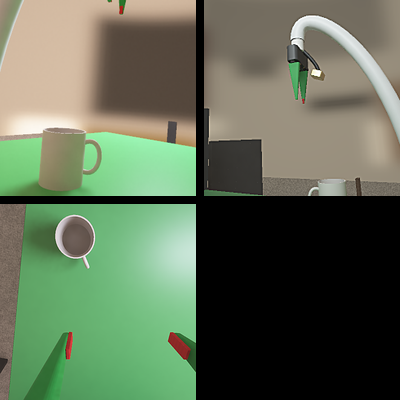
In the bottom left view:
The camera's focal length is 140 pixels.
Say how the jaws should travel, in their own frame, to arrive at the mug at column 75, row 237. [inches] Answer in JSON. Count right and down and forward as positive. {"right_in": -2.2, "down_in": -3.4, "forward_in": 14.7}
